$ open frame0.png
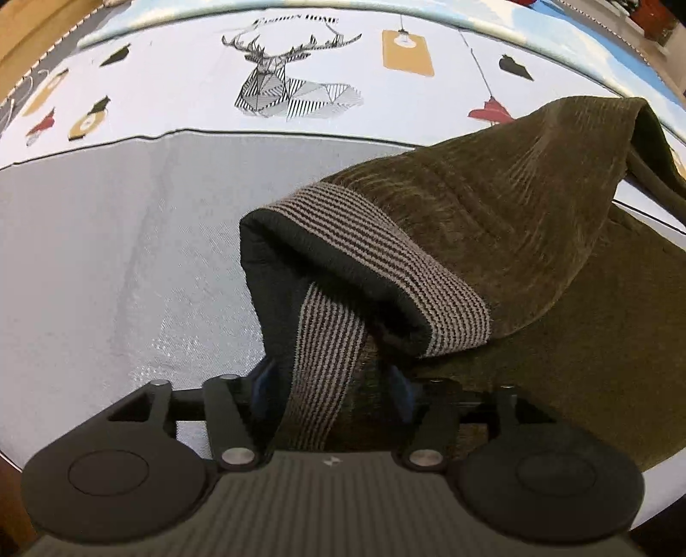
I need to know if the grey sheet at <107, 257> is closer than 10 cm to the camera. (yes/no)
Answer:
No
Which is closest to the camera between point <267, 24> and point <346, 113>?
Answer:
point <346, 113>
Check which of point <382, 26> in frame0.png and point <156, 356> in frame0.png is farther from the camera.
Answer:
point <382, 26> in frame0.png
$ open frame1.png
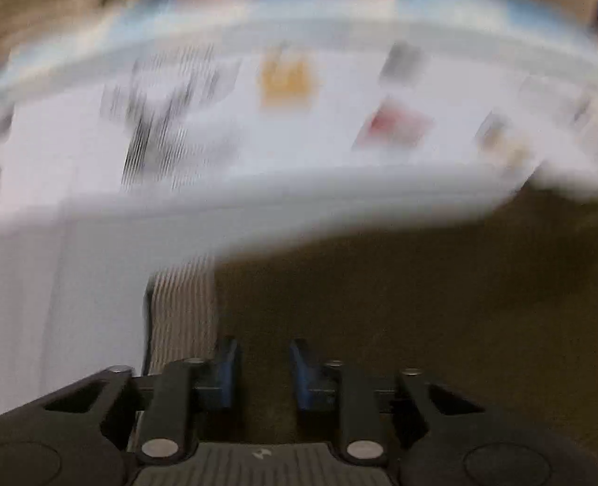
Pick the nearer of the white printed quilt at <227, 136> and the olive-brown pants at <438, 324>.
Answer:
olive-brown pants
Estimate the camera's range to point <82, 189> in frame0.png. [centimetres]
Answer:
23.2
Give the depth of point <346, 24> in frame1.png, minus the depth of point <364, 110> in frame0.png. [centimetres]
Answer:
23.8
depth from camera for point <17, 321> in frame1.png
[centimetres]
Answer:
21.9
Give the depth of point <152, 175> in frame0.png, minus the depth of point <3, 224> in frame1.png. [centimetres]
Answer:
-4.3
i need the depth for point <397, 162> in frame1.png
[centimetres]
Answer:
31.8
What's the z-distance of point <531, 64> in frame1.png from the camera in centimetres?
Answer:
49.4
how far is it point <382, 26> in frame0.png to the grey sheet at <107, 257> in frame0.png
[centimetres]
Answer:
44.4
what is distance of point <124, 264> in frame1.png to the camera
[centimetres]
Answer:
25.3
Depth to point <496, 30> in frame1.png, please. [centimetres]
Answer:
56.9
